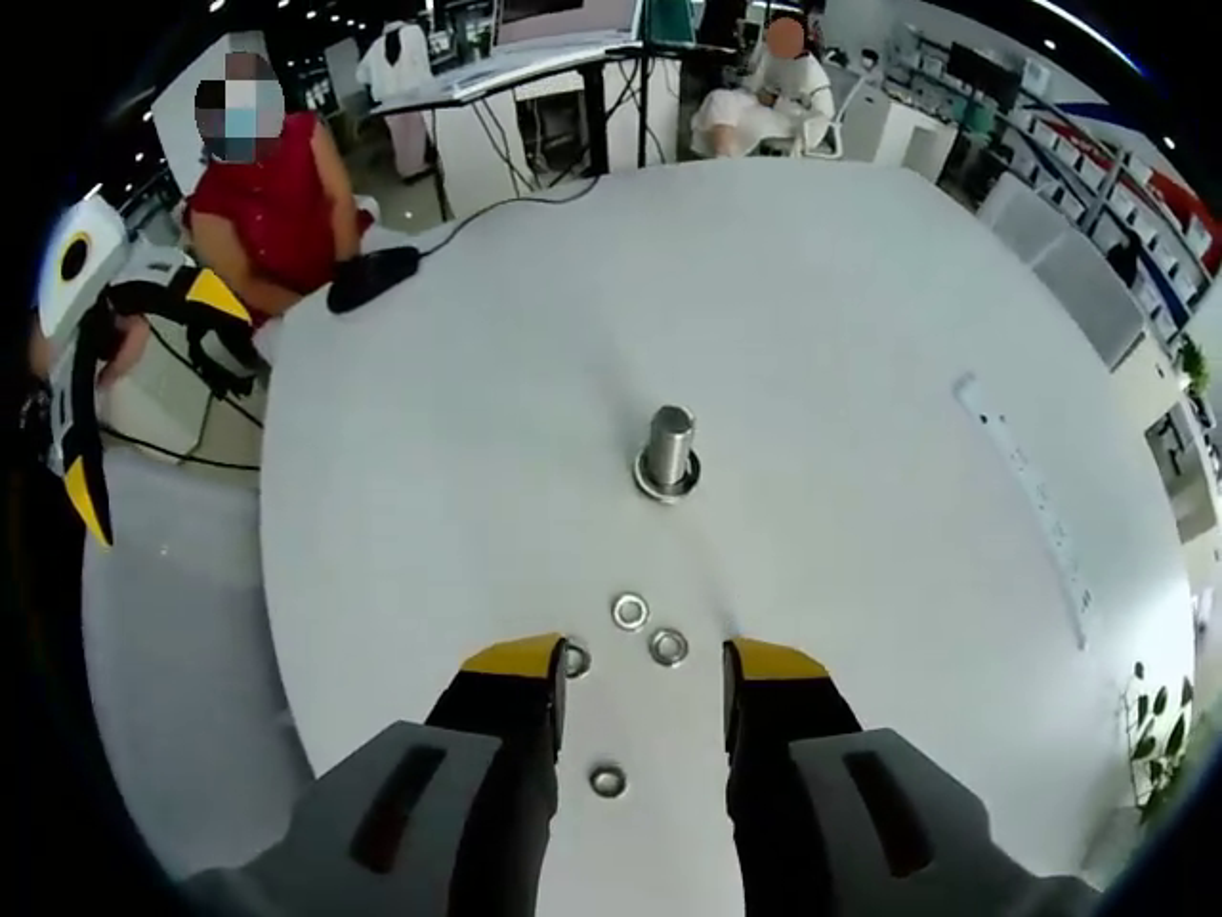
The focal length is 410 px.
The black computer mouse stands 28 millimeters high.
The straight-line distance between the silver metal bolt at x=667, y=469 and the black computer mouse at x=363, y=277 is 359 millimeters.
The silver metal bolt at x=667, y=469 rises 68 millimeters from the tabletop.
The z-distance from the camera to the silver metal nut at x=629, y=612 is 203 millimeters.
